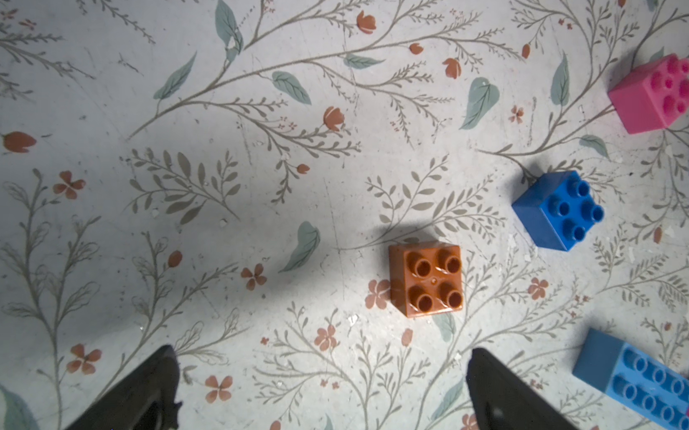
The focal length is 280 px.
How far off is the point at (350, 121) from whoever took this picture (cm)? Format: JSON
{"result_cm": 15}
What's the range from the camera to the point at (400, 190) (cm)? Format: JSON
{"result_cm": 16}
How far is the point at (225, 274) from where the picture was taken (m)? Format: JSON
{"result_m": 0.14}
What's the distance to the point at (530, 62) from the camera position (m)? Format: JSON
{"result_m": 0.18}
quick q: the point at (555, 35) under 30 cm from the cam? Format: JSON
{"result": true}
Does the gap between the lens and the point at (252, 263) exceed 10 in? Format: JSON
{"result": false}
